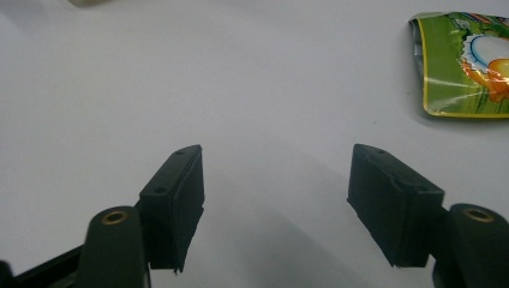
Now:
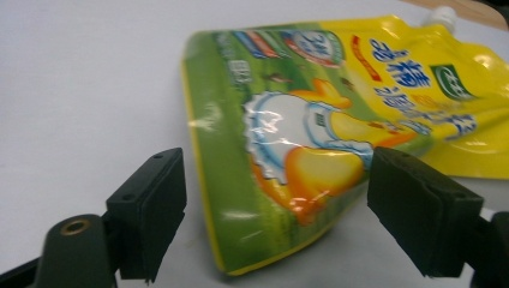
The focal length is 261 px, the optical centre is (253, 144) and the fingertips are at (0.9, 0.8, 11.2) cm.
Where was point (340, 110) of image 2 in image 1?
out of view
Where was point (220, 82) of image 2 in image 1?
[447, 26]
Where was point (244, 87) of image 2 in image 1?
[465, 29]
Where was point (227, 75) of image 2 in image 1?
[452, 24]
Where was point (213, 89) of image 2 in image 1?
[441, 29]
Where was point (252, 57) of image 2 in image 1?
[472, 21]
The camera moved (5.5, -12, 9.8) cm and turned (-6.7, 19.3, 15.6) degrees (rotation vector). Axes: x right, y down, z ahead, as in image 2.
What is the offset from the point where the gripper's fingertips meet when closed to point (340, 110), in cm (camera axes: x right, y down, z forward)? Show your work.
In image 1: out of view, so can't triangulate
Depth by eye ≈ 10.0 cm
Right of the camera = (x - centre x) × depth / focal length = (340 - 253) × 10.0 / 261 = 3.3 cm
Down from the camera = (y - centre y) × depth / focal length = (110 - 144) × 10.0 / 261 = -1.3 cm
Offset = (right, down, depth) - fingertips = (3.3, -1.3, 10.0) - (0.9, 0.8, 11.2) = (2.4, -2.1, -1.2) cm
If I closed now, would that point be between the fingertips? no
